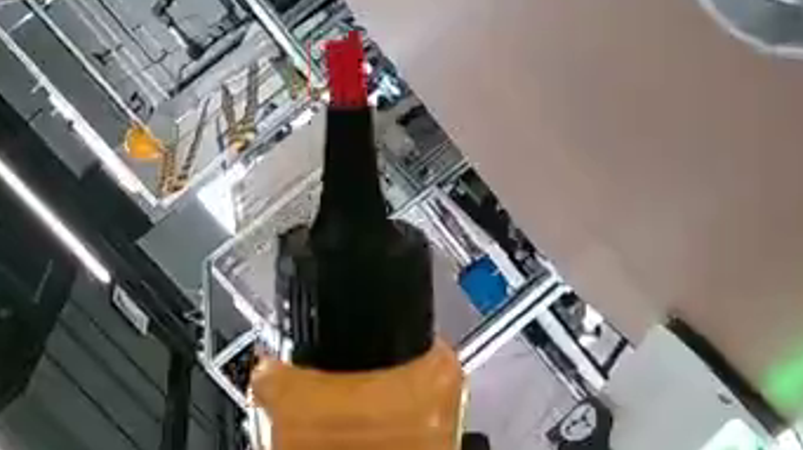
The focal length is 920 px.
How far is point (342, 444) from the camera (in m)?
0.114
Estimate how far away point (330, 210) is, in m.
0.117
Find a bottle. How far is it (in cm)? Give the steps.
Position in the image: (359, 415)
Endpoints: (255, 372), (460, 372)
Size in pixels = 460 - 255 = 205 px
Physical size: about 2.7 cm
Distance from the camera = focal length * physical size / size in pixels = 920 * 2.7 / 205 = 12.1 cm
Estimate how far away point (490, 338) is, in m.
1.435
